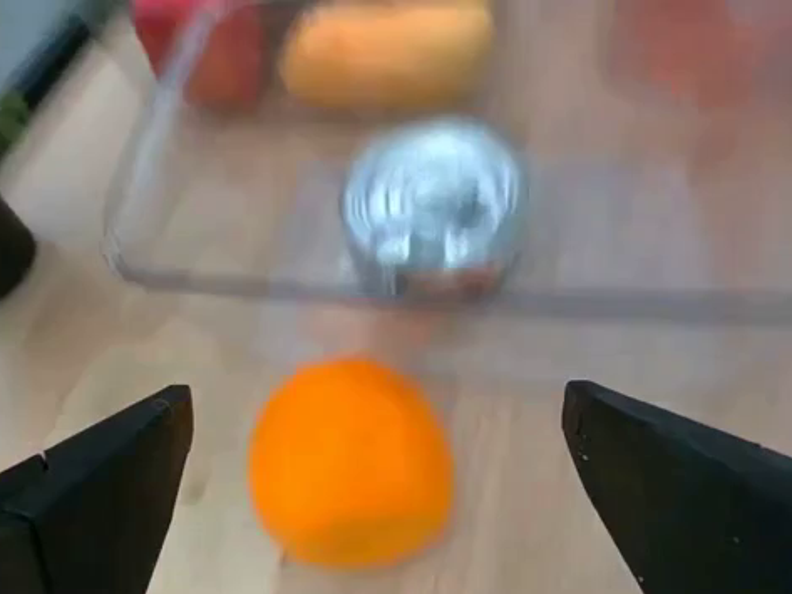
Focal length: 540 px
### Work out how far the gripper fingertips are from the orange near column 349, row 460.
It's 0.07 meters.

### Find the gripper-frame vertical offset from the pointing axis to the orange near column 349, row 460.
You'd move 0.05 meters down.

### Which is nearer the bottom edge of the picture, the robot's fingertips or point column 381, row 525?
Point column 381, row 525 is nearer the bottom of the picture than the robot's fingertips.

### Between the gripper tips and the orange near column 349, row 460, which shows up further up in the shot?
The gripper tips are further up in the shot.

